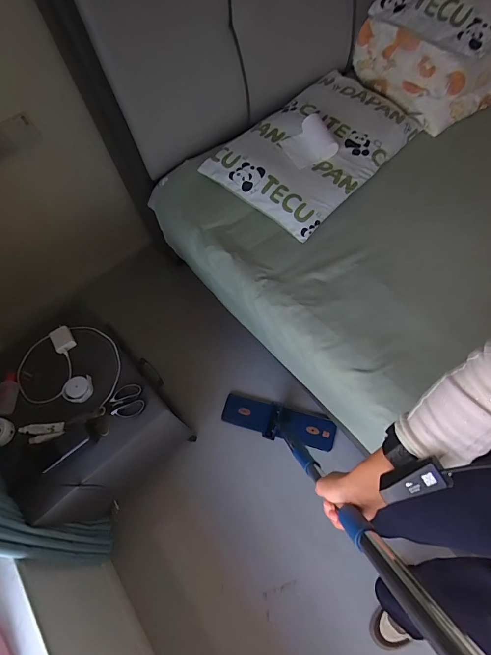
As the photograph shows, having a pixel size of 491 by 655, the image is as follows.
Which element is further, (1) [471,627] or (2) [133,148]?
(2) [133,148]

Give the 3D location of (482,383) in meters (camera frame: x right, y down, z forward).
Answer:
(0.229, 0.054, 0.339)

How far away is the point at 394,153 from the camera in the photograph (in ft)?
3.817

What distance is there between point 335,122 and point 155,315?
107.1cm

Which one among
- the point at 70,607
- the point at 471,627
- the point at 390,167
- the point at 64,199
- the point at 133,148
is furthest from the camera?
the point at 64,199

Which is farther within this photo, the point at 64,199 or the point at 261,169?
the point at 64,199

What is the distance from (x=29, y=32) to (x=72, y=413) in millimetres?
983

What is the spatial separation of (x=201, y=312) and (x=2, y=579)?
3.657 ft

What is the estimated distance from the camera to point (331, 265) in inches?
39.59

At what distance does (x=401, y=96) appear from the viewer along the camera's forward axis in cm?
125.8

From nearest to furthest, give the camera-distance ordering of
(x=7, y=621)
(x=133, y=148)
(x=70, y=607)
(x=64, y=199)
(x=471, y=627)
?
(x=471, y=627) < (x=7, y=621) < (x=70, y=607) < (x=133, y=148) < (x=64, y=199)

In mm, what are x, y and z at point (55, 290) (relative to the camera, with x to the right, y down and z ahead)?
(-829, -161, 1525)

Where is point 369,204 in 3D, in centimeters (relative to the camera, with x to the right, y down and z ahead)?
(41.2, -40.8, 116.3)

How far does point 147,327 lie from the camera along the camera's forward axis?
1.675 metres

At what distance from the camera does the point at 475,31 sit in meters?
1.056

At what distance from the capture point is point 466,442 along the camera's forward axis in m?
0.367

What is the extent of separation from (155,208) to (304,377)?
0.728m

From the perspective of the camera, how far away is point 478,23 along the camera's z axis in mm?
1055

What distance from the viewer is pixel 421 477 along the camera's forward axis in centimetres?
36.6

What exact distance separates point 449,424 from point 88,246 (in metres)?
1.448

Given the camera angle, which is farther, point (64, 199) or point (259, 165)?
point (64, 199)

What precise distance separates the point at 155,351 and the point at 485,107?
1644 millimetres

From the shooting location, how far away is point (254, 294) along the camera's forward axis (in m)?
0.983
